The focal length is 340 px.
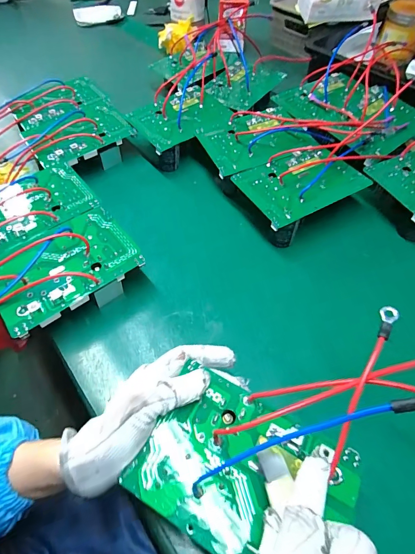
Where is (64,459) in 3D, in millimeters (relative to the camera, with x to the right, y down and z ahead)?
(-106, 133, 262)

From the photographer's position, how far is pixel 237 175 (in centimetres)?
47.3

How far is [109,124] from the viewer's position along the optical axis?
0.54 m

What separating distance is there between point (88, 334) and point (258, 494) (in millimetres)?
230

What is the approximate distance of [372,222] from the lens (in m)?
0.53

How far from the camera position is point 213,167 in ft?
2.07

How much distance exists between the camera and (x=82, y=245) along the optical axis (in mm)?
396

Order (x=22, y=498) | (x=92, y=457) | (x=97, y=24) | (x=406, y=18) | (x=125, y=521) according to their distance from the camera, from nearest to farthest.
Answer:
(x=92, y=457) → (x=22, y=498) → (x=125, y=521) → (x=406, y=18) → (x=97, y=24)

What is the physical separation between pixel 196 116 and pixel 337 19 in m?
0.42

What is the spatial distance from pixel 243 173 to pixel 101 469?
1.245ft

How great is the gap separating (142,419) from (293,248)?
313 millimetres

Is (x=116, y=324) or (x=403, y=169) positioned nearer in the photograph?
(x=116, y=324)

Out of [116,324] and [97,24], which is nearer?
[116,324]

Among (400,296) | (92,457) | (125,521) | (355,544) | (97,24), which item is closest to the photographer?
(355,544)

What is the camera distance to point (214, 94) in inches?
24.05

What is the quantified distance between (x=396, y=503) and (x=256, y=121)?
0.49 meters

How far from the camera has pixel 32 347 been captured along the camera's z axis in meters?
1.21

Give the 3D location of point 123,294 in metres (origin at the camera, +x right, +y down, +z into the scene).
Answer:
(-0.105, 0.020, 0.425)

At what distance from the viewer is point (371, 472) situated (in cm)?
33.7

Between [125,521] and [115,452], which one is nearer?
[115,452]

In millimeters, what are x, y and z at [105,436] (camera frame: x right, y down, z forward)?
(-77, 119, 268)

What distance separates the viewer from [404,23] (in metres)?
0.72

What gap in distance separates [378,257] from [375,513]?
1.008 ft
